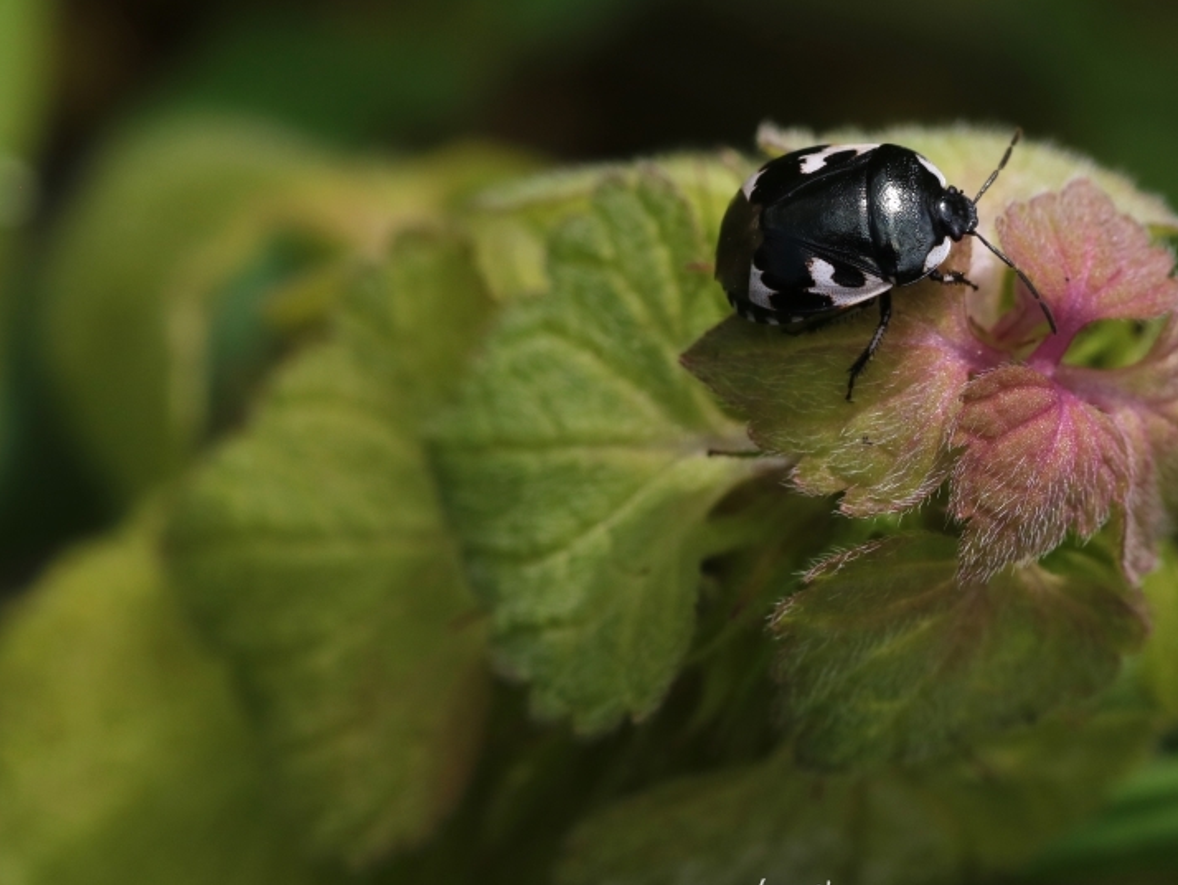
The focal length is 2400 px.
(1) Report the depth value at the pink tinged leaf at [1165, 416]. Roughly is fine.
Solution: 0.06 m.
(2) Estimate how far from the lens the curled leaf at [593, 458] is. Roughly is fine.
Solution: 0.06 m.
